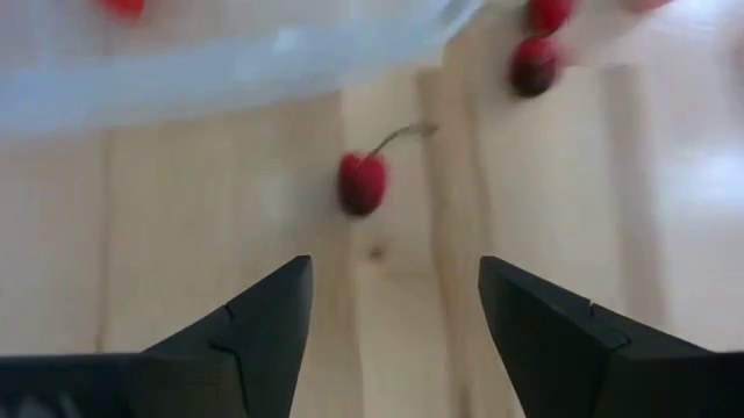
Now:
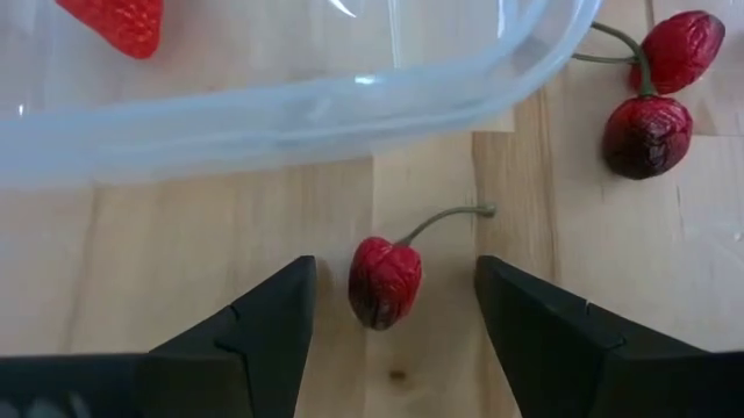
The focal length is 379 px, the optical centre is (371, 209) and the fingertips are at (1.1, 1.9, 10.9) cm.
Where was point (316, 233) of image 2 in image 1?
[304, 156]
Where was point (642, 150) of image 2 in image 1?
[532, 77]
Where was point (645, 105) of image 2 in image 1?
[532, 45]
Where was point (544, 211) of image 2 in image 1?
[470, 126]
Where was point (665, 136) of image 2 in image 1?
[545, 66]
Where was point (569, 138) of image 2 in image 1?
[483, 72]
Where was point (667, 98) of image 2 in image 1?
[546, 39]
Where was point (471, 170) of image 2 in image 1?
[415, 99]
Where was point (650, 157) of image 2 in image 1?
[537, 81]
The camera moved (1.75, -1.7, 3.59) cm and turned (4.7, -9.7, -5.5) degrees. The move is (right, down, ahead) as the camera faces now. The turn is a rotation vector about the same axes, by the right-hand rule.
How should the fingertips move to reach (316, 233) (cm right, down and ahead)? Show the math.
In image 1: (304, 156)
Lens distortion: small
With the camera's turn undone = (304, 156) rotated by (-4.7, 9.7, 5.5) degrees = (373, 185)
Shift in x = 373 - 316 = 57 px
Pixels from centre = 373 - 371 = 2 px
Depth = (focal length * move right - pixels from centre * move ahead) / shift = (379 * 1.75 - 2 * 3.59) / 57 = (663.25 - 7.18) / 57 = 656.07 / 57 = 11.5 cm
Right of the camera = (x - centre x) * depth / focal length = (316 - 371) * 11.5 / 379 = -1.7 cm
Down from the camera = (y - centre y) * depth / focal length = (233 - 209) * 11.5 / 379 = 0.7 cm
Offset = (right, down, depth) - fingertips = (-1.7, 0.7, 11.5) - (1.1, 1.9, 10.9) = (-2.8, -1.2, 0.6) cm
Is that point where the fingertips would close? maybe
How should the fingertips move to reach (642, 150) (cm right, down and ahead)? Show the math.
In image 1: (532, 77)
Lens distortion: small
With the camera's turn undone = (532, 77) rotated by (-4.7, 9.7, 5.5) degrees = (621, 120)
Shift in y = 120 - 150 = -30 px
Pixels from centre = 120 - 209 = -89 px
Depth = (focal length * move down - pixels from centre * move ahead) / shift = (379 * (-1.7) - (-89) * 3.59) / (-30) = (-644.3 - (-319.51)) / (-30) = -324.79 / (-30) = 10.8 cm
Right of the camera = (x - centre x) * depth / focal length = (642 - 371) * 10.8 / 379 = 7.7 cm
Down from the camera = (y - centre y) * depth / focal length = (150 - 209) * 10.8 / 379 = -1.7 cm
Offset = (right, down, depth) - fingertips = (7.7, -1.7, 10.8) - (1.1, 1.9, 10.9) = (6.6, -3.6, -0.1) cm
Is that point where the fingertips would close? no
